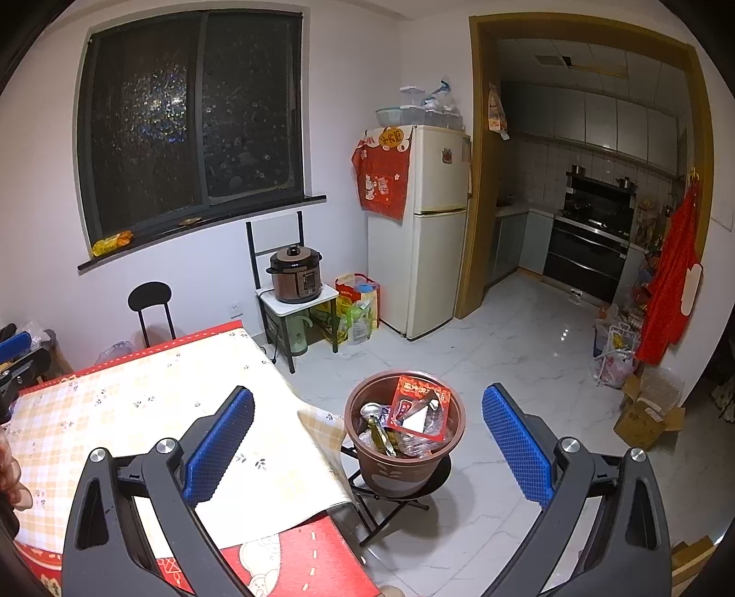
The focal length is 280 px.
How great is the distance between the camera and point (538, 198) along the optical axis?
2840 millimetres

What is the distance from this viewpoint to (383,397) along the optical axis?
674 millimetres

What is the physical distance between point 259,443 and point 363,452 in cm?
19.6

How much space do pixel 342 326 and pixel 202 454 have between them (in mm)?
1780

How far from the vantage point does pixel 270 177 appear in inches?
63.40

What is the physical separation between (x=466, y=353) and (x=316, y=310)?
1041mm

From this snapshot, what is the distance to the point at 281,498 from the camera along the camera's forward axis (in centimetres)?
35.4

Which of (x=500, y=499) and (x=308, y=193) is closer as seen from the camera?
(x=500, y=499)

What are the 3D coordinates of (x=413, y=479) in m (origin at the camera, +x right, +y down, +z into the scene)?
(0.105, 0.382, 0.532)

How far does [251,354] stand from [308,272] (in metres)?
0.83

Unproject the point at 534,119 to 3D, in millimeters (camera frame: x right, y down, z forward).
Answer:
(1930, -2126, 2265)

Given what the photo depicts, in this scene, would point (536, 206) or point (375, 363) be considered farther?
point (536, 206)

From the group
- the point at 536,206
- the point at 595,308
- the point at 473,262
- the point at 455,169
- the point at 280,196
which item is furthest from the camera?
the point at 536,206

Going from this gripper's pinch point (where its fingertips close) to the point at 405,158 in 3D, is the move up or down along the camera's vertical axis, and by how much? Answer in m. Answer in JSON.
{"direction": "up", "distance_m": 0.846}

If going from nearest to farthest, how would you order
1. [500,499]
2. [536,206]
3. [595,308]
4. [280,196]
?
[500,499] → [280,196] → [595,308] → [536,206]

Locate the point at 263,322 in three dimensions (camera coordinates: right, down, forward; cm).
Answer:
(-69.4, 11.3, 183.2)

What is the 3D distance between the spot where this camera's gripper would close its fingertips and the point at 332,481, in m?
0.35

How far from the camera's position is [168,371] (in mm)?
604

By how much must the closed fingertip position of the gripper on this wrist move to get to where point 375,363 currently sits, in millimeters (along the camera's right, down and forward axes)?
(57, 321, 1608)

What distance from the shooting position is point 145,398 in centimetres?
51.2

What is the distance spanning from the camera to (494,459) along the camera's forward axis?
108.6cm

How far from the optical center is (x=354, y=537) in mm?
812

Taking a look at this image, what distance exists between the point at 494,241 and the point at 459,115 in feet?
4.07

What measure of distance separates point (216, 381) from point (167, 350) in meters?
0.25

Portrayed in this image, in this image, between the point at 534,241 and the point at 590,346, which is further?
the point at 534,241

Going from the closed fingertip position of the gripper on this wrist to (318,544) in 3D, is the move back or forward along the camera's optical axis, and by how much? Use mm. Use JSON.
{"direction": "forward", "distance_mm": 166}

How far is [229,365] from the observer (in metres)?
0.64
